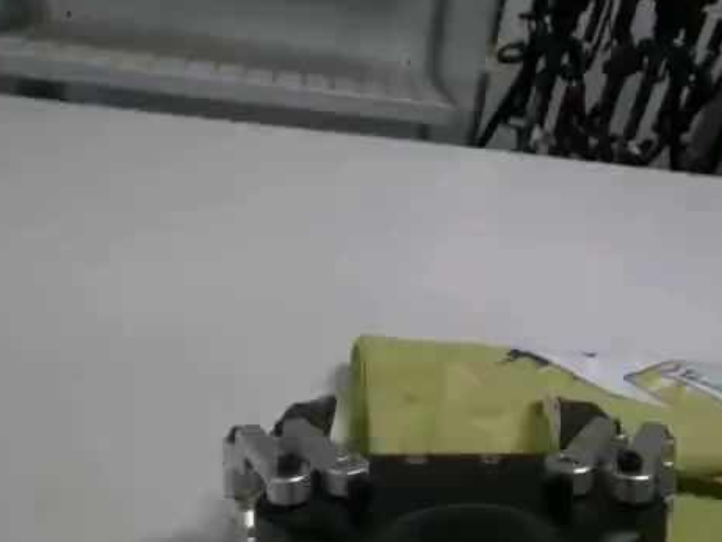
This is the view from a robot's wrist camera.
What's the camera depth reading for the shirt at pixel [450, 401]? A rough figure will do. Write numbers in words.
nine inches

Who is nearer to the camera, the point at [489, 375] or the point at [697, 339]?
the point at [489, 375]

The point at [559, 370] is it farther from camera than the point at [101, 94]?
no

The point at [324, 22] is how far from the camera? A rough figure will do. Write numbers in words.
fifty-two inches

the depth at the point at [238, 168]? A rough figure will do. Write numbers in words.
nineteen inches

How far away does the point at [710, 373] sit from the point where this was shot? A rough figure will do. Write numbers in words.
eleven inches

